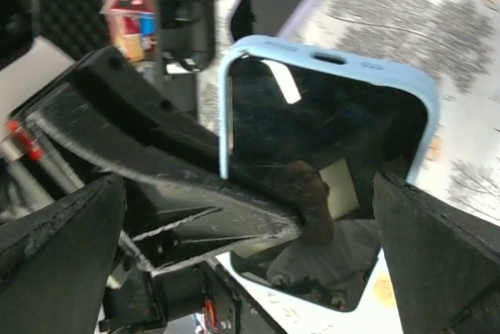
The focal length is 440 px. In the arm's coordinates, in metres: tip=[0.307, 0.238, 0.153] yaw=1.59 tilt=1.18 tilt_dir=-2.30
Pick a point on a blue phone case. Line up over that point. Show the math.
Blue phone case: at (380, 72)
Spot straight below the gripper: (324, 166)
Offset right in the picture ~ 0.022 m
Offset up in the picture ~ 0.037 m
Picture right, in the arm's axes = (cos(yaw), sin(yaw)) = (cos(1.59), sin(1.59)) = (-0.019, 1.000)
Picture up, in the arm's axes = (-sin(yaw), cos(yaw)) = (-1.000, -0.019)
Move = offset right * picture right + offset up * picture up = 0.022 * (-0.019, 1.000) + 0.037 * (-1.000, -0.019) = (-0.037, 0.021) m
New position = tip + move = (0.307, 0.238) + (-0.037, 0.021) = (0.270, 0.259) m
Length of the move = sqrt((-0.037)**2 + 0.021**2) = 0.043 m
Lined up before moving (within 0.02 m)? 0.043 >= 0.02, so no
